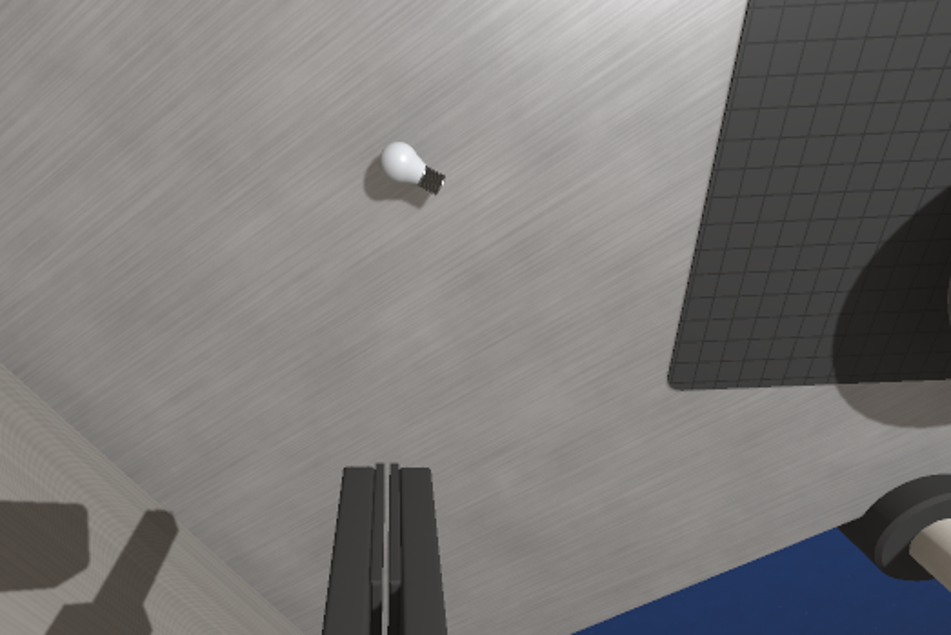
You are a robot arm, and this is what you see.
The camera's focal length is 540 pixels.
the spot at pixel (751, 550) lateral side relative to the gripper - right
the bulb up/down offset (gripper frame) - up 0.04 m
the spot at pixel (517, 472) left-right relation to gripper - right
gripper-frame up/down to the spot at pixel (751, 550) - down 0.25 m
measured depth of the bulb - 0.28 m
